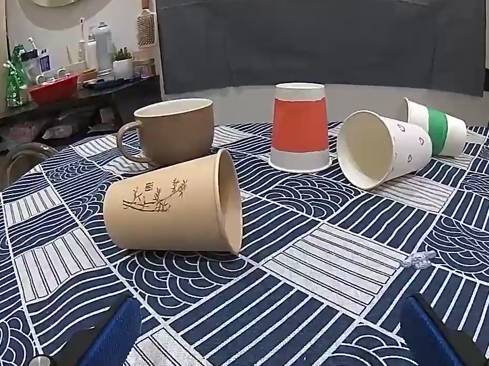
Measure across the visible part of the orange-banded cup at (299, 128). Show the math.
True size ≈ 5.9 cm
Opposite edges: (273, 128), (327, 128)
Size in pixels = 327 - 273 = 54 px
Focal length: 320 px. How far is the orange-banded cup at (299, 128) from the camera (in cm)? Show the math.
Distance = focal length * true size / size in pixels = 320 * 5.9 / 54 = 35.0 cm
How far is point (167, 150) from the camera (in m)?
0.359
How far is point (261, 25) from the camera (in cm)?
90.6
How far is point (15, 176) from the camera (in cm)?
75.4
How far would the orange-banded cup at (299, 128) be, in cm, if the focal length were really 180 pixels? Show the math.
Distance = focal length * true size / size in pixels = 180 * 5.9 / 54 = 19.7 cm
